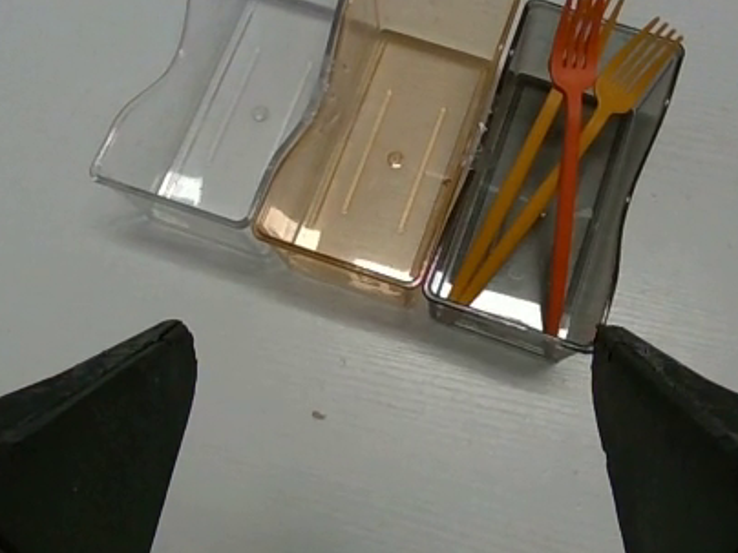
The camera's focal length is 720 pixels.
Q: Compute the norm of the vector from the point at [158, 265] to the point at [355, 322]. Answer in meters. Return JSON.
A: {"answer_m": 0.111}
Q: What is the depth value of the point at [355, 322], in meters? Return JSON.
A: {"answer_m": 0.377}
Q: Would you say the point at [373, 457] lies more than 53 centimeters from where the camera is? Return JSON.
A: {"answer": false}
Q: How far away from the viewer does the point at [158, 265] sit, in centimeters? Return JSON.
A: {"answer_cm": 39.1}
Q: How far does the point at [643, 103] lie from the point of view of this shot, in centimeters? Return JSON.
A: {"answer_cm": 34.0}
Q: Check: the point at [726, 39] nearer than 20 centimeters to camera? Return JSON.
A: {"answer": false}
